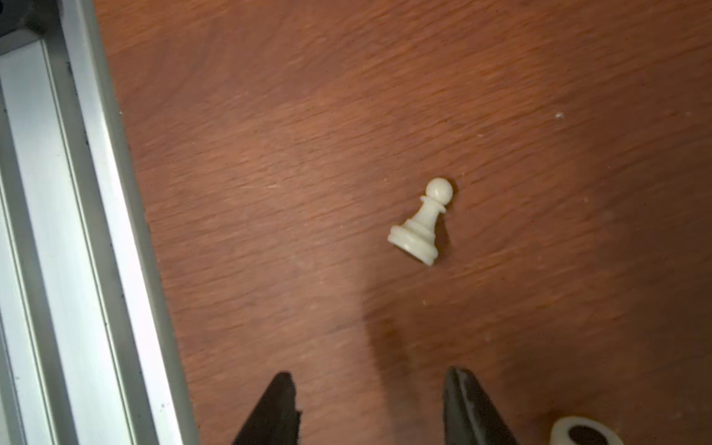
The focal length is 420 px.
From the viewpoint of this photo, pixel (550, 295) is 13.1 centimeters away.
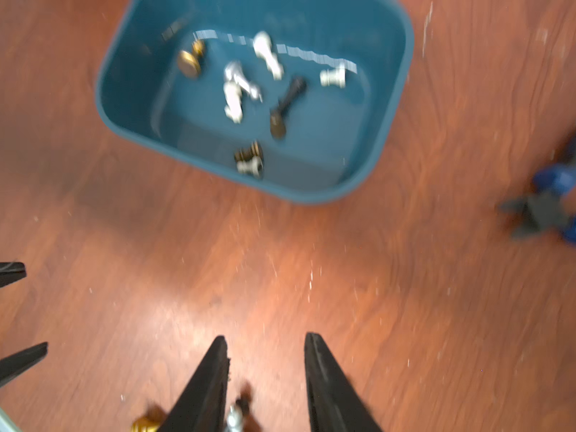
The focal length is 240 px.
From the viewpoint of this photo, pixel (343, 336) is 21.2 centimeters away.
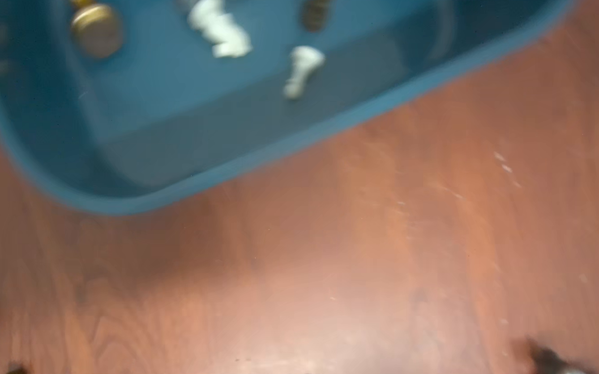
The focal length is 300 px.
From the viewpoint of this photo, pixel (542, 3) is 14.9 centimeters away.
